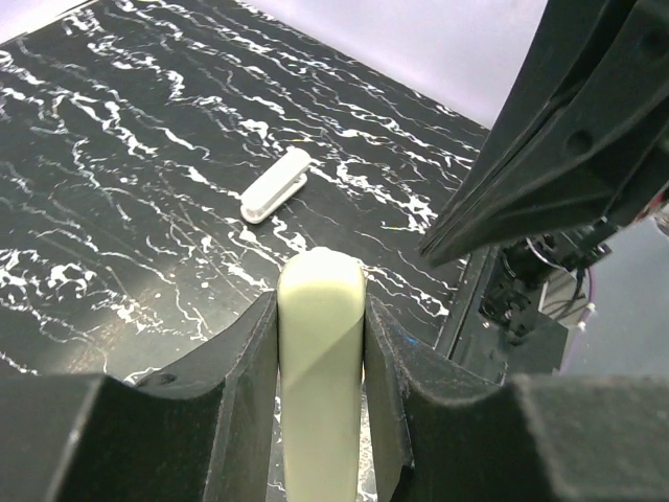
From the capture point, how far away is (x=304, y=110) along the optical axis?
0.629 m

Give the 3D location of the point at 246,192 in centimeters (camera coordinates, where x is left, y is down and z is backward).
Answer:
(9.4, -7.2, -47.9)

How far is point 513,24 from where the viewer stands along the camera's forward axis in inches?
23.80

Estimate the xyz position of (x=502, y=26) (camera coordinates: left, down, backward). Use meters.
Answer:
(-0.265, -0.344, -0.612)

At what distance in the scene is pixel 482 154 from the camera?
0.167 metres

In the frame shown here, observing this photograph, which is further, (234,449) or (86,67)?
(86,67)

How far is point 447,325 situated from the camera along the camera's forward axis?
1.601 ft

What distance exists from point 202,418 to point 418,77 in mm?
768

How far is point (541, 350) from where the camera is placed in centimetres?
49.8

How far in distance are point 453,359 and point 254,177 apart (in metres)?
0.335

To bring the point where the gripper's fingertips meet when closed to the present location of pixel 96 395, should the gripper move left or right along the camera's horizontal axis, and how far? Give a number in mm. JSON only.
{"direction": "left", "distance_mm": 18}

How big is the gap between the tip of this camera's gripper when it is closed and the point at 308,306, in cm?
2.4

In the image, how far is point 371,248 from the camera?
0.521 m

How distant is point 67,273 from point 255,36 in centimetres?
50.6

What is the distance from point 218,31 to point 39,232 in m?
0.450

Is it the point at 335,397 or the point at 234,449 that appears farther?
the point at 335,397

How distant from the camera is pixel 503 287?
528 mm

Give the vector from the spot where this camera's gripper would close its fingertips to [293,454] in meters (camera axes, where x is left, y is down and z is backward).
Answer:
(0.011, 0.056, -0.001)

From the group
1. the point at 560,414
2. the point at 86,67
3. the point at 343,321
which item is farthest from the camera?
the point at 86,67

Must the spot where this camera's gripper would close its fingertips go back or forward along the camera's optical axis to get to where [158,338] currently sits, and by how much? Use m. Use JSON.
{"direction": "forward", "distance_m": 0.257}

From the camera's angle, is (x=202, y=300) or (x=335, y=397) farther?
(x=202, y=300)

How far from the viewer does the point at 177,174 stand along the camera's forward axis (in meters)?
0.515

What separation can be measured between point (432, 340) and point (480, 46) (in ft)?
1.572

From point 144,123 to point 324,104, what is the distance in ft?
0.880

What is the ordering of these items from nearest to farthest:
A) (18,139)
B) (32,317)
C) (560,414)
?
(560,414) → (32,317) → (18,139)

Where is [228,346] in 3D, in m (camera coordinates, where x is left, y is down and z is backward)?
(0.022, 0.021, -0.093)

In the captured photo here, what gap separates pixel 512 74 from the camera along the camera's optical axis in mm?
652
